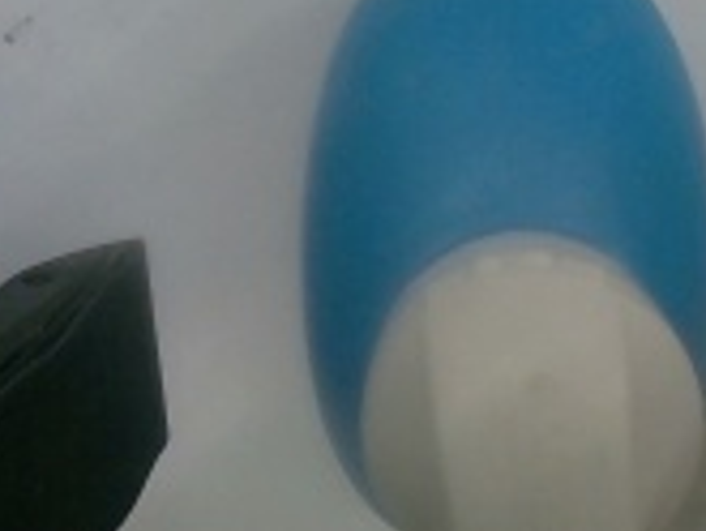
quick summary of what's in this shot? A rounded blue object with a pale off-white oval section sits on a light surface, with part of a dark angular object at the left.
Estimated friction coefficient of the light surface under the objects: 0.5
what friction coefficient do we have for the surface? 0.5
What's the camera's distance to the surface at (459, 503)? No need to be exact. 0.08 m
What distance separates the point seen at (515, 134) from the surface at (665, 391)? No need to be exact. 0.03 m
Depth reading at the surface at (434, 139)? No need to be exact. 0.11 m
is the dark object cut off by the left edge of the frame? Yes, it is.
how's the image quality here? It's dim and rather blurry, with little fine detail.
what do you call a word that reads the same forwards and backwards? A palindrome.
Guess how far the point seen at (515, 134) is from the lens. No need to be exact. 0.10 m
